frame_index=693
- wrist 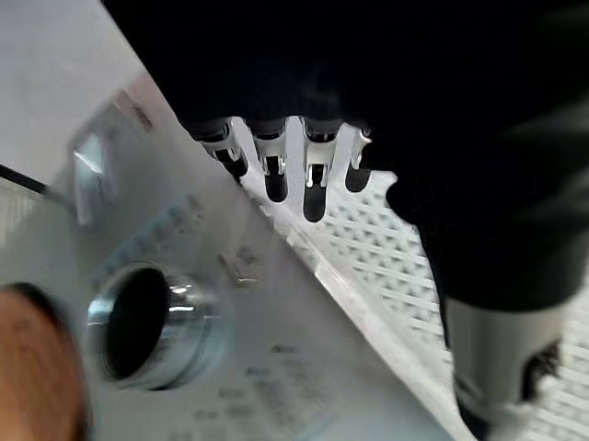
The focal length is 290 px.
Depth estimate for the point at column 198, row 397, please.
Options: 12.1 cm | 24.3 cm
12.1 cm
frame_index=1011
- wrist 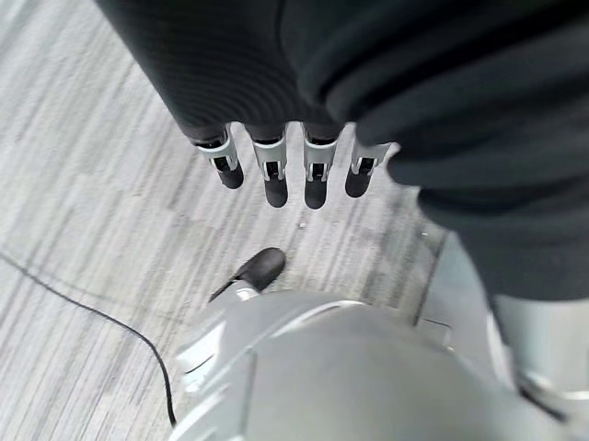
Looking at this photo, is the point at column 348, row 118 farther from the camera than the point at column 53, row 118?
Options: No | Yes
No
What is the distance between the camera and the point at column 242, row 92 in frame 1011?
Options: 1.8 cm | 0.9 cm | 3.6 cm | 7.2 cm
7.2 cm
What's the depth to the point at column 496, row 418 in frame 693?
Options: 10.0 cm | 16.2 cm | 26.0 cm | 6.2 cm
6.2 cm
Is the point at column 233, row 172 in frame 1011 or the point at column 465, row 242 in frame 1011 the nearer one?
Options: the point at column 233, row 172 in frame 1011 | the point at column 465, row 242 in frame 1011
the point at column 465, row 242 in frame 1011
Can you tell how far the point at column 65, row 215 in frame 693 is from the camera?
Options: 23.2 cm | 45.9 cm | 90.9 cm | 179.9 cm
23.2 cm
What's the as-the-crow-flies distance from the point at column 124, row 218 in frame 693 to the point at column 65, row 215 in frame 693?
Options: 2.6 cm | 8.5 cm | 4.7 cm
8.5 cm
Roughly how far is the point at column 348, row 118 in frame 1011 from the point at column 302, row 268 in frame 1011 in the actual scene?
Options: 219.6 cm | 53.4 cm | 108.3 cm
53.4 cm
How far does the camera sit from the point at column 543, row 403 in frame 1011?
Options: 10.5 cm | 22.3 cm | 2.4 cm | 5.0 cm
10.5 cm
